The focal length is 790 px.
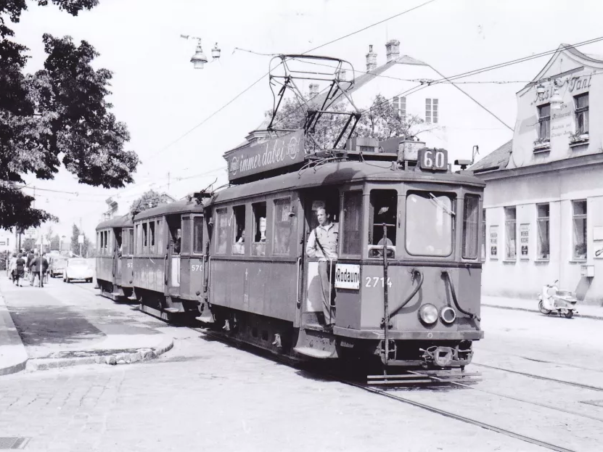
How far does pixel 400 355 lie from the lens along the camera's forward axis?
10231 mm

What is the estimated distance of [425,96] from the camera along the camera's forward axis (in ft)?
150

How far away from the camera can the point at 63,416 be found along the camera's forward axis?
26.9 ft

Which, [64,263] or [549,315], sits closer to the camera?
[549,315]

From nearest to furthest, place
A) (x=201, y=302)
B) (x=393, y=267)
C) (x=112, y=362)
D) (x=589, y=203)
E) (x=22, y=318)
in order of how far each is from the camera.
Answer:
(x=393, y=267), (x=112, y=362), (x=201, y=302), (x=22, y=318), (x=589, y=203)

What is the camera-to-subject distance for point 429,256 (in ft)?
32.9

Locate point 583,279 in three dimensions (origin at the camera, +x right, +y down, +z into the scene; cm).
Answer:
(950, 181, 2656)

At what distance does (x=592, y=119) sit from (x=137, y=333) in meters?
17.5

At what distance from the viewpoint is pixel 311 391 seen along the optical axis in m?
9.75

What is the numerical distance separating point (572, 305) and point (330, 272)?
46.8ft

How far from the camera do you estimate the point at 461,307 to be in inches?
397

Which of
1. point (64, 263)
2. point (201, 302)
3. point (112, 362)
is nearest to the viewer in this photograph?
point (112, 362)

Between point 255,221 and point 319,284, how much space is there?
8.34 feet

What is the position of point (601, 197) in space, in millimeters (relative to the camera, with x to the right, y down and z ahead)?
(9842, -929, 25852)

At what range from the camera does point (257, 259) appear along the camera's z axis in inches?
501

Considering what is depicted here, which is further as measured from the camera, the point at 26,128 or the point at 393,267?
the point at 26,128

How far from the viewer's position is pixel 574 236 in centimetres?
2726

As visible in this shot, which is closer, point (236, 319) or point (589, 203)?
point (236, 319)

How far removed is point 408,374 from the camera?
10.7 meters

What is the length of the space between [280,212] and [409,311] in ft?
9.65

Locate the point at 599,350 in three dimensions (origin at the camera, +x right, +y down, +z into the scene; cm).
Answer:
(567, 237, 1501)

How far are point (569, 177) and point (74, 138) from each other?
19.1m

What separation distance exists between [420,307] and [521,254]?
69.4 feet
